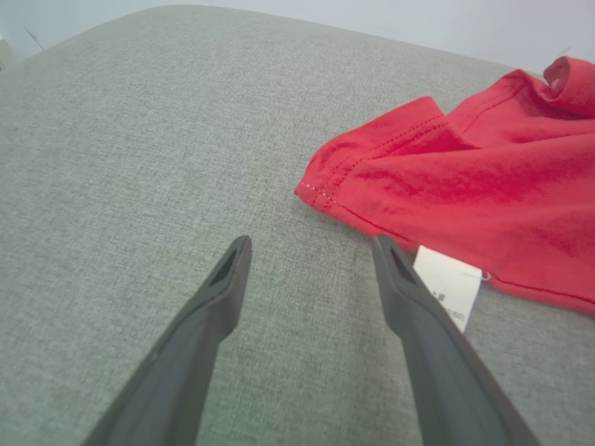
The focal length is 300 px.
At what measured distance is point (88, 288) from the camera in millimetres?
122

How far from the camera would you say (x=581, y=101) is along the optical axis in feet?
0.614

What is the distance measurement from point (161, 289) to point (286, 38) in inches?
10.26

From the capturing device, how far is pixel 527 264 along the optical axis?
0.124 meters

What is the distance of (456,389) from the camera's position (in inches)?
2.28

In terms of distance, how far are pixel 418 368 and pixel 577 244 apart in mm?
113

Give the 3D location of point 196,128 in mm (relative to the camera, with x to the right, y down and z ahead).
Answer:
(-59, -55, 180)

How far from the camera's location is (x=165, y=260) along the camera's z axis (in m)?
0.130

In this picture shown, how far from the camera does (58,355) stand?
0.353ft

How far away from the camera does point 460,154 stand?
0.446 ft

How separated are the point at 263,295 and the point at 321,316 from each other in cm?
2.5

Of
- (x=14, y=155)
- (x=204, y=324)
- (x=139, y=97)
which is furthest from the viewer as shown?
(x=139, y=97)

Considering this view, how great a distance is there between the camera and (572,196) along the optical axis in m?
0.142

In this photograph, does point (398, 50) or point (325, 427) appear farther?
point (398, 50)

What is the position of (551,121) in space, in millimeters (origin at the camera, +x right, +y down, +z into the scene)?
(160, -65, 181)

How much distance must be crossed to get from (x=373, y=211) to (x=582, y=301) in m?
0.100

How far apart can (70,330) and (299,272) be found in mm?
91

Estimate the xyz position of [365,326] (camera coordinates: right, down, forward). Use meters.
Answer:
(0.027, 0.041, 0.116)

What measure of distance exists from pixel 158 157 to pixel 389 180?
121mm

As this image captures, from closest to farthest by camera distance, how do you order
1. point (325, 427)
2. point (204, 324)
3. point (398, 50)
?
point (204, 324)
point (325, 427)
point (398, 50)

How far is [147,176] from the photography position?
0.156 metres

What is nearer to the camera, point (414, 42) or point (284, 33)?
point (284, 33)

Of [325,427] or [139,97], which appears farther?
[139,97]
